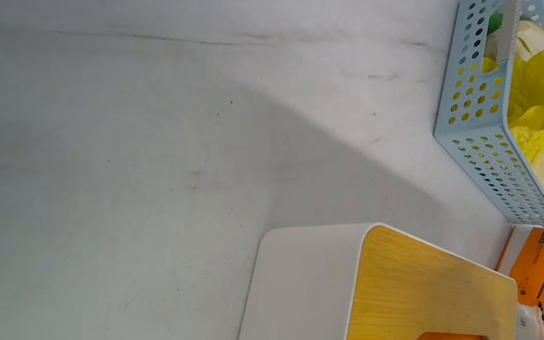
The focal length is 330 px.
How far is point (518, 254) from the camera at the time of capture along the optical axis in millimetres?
405

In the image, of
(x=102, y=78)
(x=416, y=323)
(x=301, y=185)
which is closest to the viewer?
(x=416, y=323)

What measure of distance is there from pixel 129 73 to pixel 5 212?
0.077m

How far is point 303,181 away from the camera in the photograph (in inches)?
9.58

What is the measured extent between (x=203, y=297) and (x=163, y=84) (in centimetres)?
11.0

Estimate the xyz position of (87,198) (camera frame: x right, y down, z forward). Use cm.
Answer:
(-8.0, 1.4, 17.8)

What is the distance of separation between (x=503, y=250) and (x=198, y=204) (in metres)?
0.475

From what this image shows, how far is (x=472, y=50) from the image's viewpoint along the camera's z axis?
343 mm

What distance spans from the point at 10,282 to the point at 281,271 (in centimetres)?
11.1

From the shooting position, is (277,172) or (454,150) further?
(454,150)

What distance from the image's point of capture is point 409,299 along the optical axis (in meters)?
0.154

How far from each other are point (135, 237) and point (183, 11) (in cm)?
11.8

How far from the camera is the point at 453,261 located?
0.179 meters

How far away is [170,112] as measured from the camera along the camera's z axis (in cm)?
20.2

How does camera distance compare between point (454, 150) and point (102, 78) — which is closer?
point (102, 78)

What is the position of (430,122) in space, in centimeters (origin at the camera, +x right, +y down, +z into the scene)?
(17.6, -5.2, 34.4)

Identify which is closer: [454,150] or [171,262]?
[171,262]

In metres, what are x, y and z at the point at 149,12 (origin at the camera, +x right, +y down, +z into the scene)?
(-0.057, -0.073, 0.203)

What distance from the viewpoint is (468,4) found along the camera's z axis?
1.267 feet

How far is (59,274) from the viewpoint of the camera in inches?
6.64

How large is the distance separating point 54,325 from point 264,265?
9.6cm

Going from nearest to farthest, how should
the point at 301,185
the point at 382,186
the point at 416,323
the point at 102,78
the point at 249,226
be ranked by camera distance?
1. the point at 416,323
2. the point at 102,78
3. the point at 249,226
4. the point at 301,185
5. the point at 382,186

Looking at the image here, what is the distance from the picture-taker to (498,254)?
42.9 centimetres
